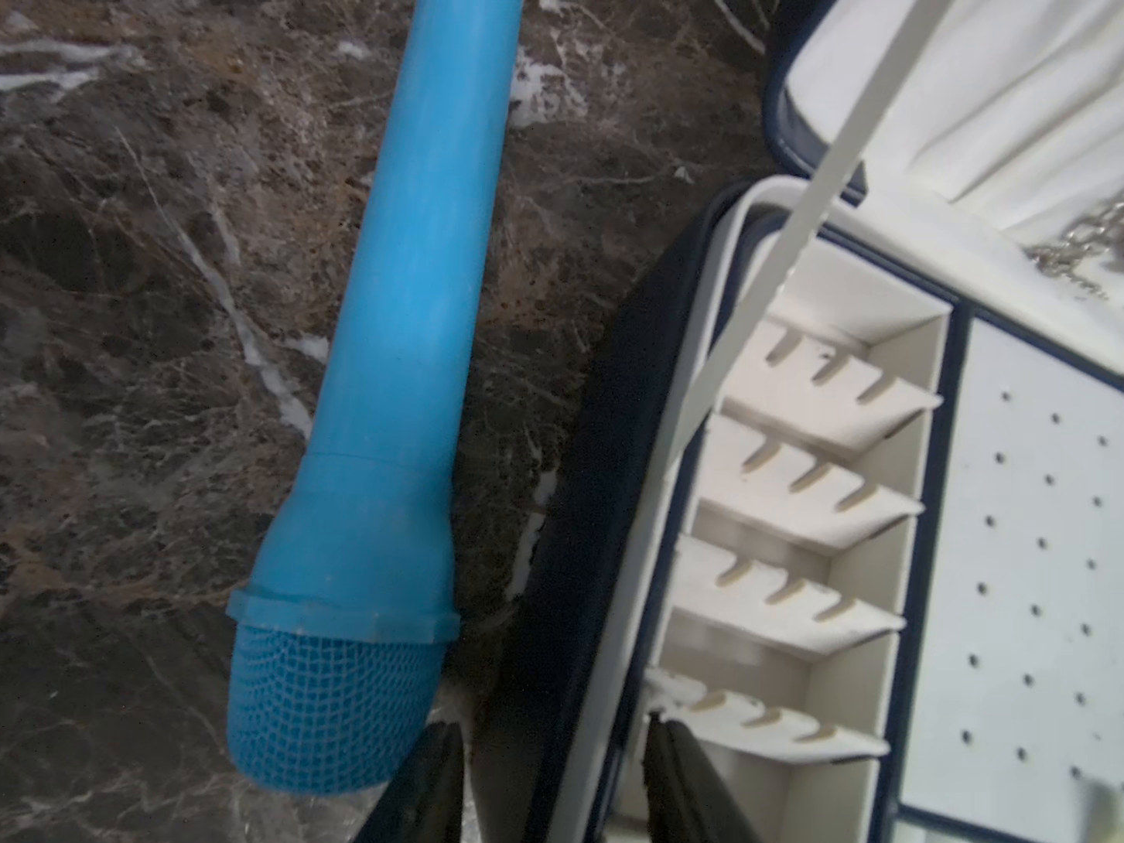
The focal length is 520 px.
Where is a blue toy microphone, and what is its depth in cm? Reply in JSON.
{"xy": [400, 321], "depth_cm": 12.3}
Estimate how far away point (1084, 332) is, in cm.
13.3
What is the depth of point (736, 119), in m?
0.201
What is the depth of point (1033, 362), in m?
0.123
